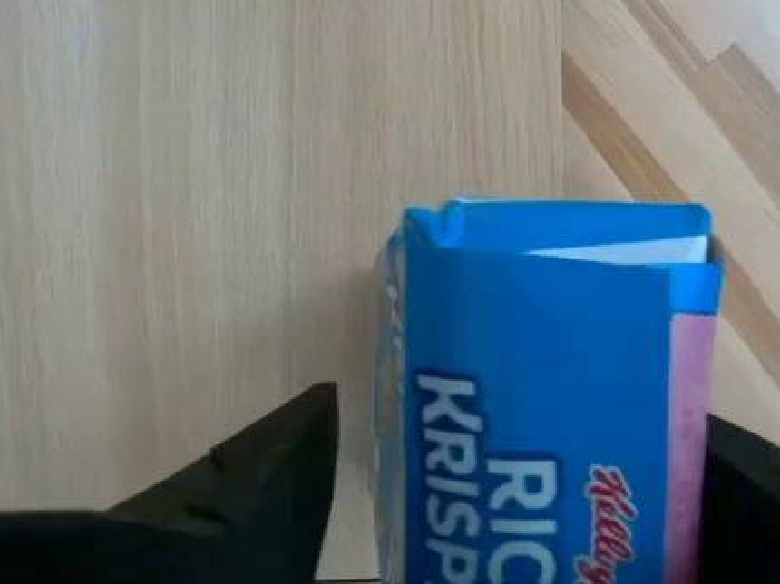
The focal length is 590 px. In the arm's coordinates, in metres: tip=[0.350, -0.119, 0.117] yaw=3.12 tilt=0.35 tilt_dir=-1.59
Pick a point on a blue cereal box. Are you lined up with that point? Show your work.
Blue cereal box: pixel (552, 296)
Spot straight below the gripper: (480, 399)
Offset right in the picture ≈ 0.003 m
Offset up in the picture ≈ 0.019 m
Picture right, in the arm's axes = (cos(yaw), sin(yaw)) = (cos(3.12), sin(3.12)) = (-1.000, 0.022)
Picture up, in the arm's axes = (-sin(yaw), cos(yaw)) = (-0.022, -1.000)
Move = offset right * picture right + offset up * picture up = 0.003 * (-1.000, 0.022) + 0.019 * (-0.022, -1.000) = (-0.003, -0.019) m
Goal = tip + move = (0.350, -0.119) + (-0.003, -0.019) = (0.347, -0.138) m
Length of the move = sqrt((-0.003)^2 + (-0.019)^2) = 0.019 m
Lined up (within 0.02 m)? 0.019 < 0.02, so yes
